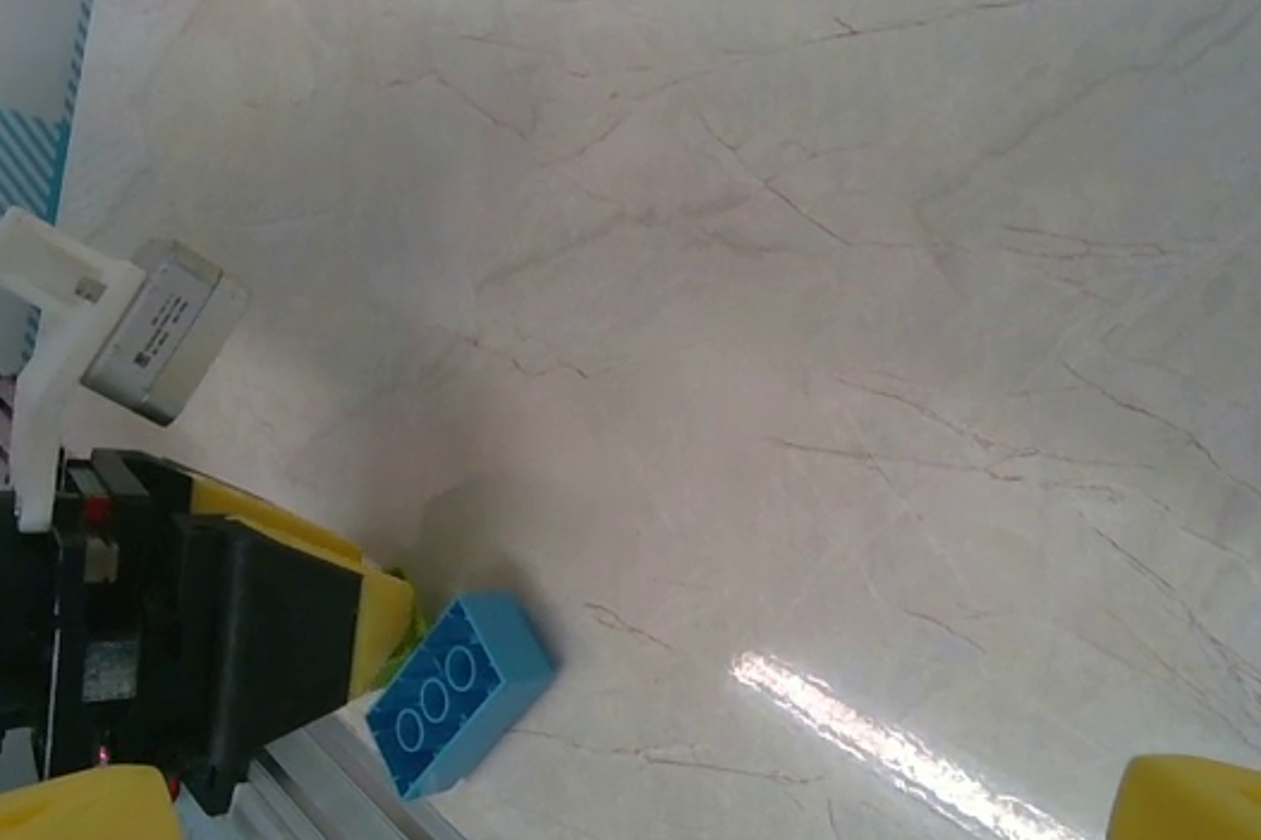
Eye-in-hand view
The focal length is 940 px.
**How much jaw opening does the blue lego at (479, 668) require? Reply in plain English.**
3.6 cm, roughly.

